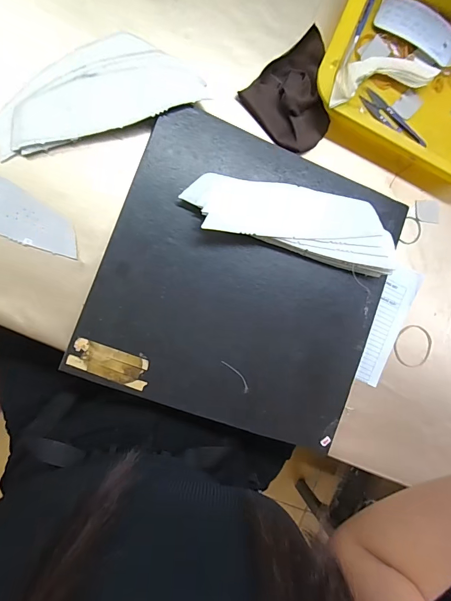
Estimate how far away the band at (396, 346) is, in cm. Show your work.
Opposite edges: (412, 324), (412, 368)
Physical span ≈ 5.5 cm
Span in the image = 368 − 324 = 44 px
Focal length ≈ 360 px
Distance = focal length × physical span / span in the image = 360 × 5.5 / 44 = 45.0 cm
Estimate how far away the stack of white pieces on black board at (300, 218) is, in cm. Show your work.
Opposite edges: (183, 190), (395, 251)
Physical span ≈ 23.3 cm
Span in the image = √((395 − 183)² + (251 − 190)²) = 221 px
Distance = focal length × physical span / span in the image = 360 × 23.3 / 221 = 38.0 cm
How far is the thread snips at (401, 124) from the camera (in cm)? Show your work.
Opposite edges: (366, 93), (426, 147)
Physical span ≈ 9.7 cm
Span in the image = √((426 − 366)² + (147 − 93)²) = 81 px
Distance = focal length × physical span / span in the image = 360 × 9.7 / 81 = 43.1 cm
